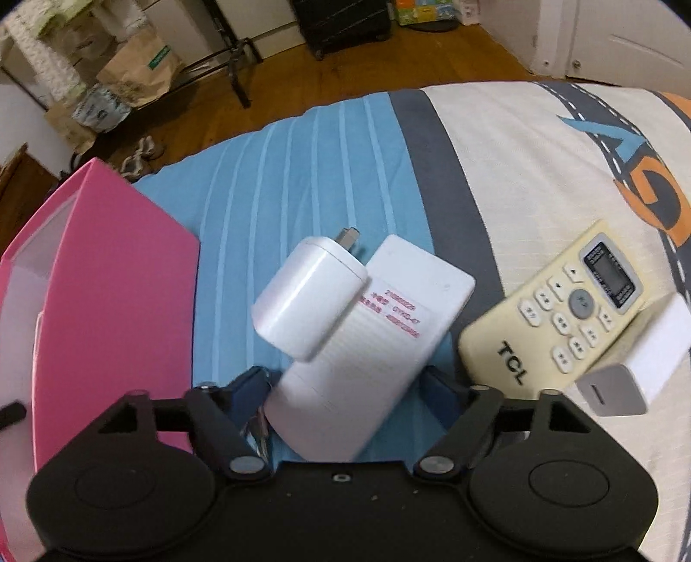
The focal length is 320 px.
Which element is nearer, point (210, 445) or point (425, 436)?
point (210, 445)

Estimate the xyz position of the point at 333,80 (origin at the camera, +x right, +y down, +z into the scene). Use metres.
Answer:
(-0.023, -0.820, 0.987)

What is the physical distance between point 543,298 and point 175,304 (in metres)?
0.21

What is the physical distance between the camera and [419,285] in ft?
0.50

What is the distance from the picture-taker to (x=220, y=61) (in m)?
1.19

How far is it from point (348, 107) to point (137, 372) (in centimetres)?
25.5

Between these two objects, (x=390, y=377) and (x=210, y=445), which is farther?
(x=390, y=377)

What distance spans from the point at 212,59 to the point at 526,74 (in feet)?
4.58

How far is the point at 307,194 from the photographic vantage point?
0.21 meters

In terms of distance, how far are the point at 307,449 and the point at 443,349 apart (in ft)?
0.26

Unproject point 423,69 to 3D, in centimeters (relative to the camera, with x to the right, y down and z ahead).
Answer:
(29.8, -82.9, 90.3)

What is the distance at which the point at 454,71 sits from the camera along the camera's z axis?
2.844 ft

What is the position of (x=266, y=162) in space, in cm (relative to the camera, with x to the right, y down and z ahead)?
(-5.9, -11.4, 24.0)

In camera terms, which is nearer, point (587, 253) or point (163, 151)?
point (587, 253)

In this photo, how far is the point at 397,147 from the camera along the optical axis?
0.21 m

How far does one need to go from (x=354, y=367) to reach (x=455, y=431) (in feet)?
0.26

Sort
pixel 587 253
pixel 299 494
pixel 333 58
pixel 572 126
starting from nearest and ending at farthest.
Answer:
pixel 299 494 → pixel 587 253 → pixel 572 126 → pixel 333 58

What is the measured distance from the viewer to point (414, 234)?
0.17 metres

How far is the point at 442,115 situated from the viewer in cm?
20.9

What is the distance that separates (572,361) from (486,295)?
2.17 inches

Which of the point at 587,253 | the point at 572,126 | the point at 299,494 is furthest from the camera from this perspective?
the point at 572,126

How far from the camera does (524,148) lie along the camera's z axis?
17.9 cm

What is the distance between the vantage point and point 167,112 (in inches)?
48.99
